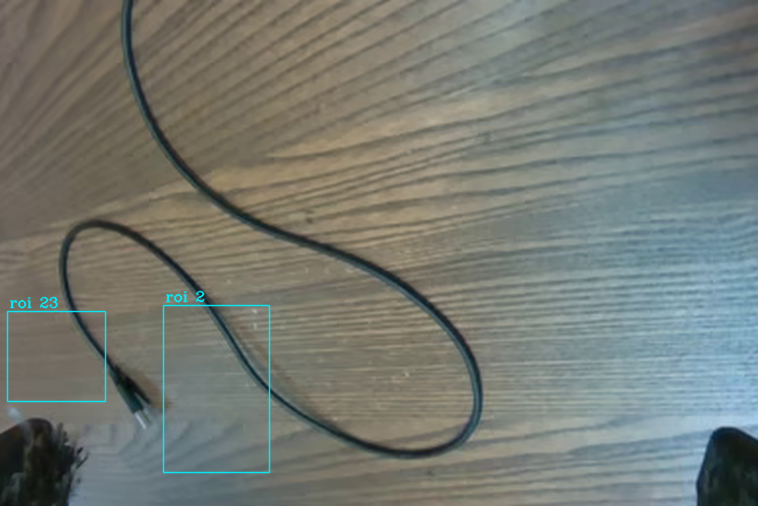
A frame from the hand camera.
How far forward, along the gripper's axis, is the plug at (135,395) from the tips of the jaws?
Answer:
~0.296 m.
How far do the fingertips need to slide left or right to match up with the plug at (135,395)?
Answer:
Left by 0.190 m.
